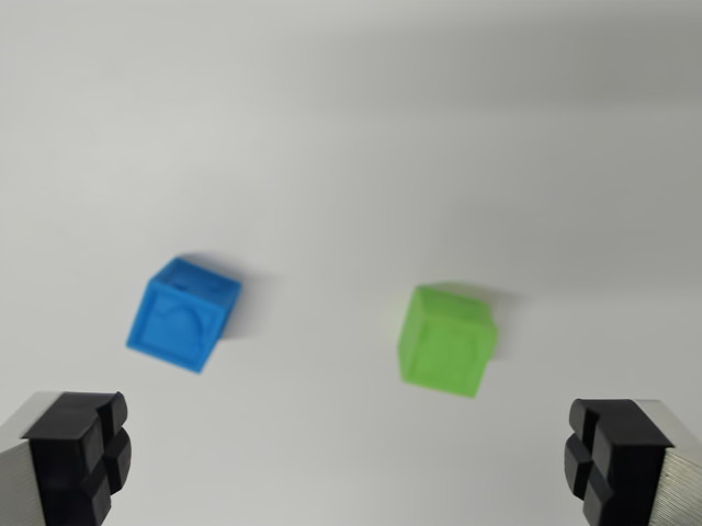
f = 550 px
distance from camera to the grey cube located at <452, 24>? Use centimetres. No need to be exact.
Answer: I don't see a grey cube.
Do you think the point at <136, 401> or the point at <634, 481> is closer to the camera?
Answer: I'd say the point at <634, 481>.
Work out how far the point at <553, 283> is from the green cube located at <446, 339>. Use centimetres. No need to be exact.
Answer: About 10 cm, straight-line.
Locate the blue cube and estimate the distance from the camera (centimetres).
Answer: <184, 315>, 38 cm
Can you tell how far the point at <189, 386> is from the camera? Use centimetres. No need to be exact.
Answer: The point at <189, 386> sits about 45 cm away.
